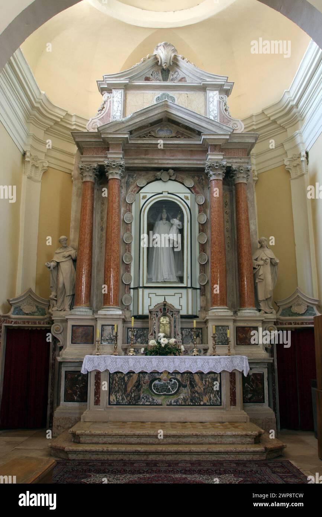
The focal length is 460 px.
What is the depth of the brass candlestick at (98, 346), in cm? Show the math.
Edges: (97, 338), (97, 355)
Real span ≈ 31.4 cm
Apparent span = 355 − 338 = 17 px
Depth = focal length × real span / apparent span = 460 × 31.4 / 17 = 849.6 cm
